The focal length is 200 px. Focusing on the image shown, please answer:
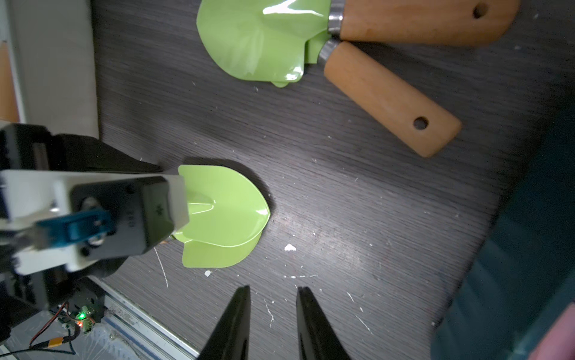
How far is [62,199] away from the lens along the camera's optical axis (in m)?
0.091

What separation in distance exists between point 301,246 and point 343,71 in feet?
0.431

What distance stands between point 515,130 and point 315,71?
0.124 metres

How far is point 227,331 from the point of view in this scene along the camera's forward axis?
0.067 metres

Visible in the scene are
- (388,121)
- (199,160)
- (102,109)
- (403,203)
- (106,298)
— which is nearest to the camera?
(388,121)

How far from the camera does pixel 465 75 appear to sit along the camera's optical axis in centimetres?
11.9

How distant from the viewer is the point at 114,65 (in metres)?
0.205

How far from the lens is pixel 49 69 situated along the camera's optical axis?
0.172 meters

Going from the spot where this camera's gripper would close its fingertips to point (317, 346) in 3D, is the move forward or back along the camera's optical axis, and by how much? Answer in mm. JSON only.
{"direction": "back", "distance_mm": 35}

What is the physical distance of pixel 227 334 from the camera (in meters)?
0.065

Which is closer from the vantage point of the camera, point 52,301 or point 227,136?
point 52,301

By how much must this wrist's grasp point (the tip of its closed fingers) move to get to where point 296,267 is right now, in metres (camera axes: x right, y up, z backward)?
(0.017, -0.023, -0.091)

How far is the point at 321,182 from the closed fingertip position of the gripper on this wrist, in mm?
90

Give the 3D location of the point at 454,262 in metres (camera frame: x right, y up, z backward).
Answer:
(0.126, -0.054, -0.143)

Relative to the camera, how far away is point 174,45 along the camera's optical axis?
178 mm

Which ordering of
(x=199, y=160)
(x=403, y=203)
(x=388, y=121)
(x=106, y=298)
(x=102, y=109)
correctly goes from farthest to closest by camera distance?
(x=106, y=298), (x=102, y=109), (x=199, y=160), (x=403, y=203), (x=388, y=121)

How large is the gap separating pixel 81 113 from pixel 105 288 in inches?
9.49

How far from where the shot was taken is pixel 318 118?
0.498ft

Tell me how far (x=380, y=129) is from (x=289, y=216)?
0.095 meters

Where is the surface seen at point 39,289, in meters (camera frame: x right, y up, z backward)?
(-0.136, -0.058, -0.114)

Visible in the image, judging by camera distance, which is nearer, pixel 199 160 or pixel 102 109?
pixel 199 160

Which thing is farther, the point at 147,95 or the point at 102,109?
the point at 102,109

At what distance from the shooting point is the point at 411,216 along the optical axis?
14.5cm

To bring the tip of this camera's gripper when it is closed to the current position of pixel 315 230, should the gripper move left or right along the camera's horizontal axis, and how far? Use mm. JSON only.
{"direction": "right", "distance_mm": 32}

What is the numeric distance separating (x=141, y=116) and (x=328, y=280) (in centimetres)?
23.7

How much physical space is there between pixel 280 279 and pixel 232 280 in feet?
0.184

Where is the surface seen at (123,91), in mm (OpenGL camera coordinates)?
(-160, 87, -209)
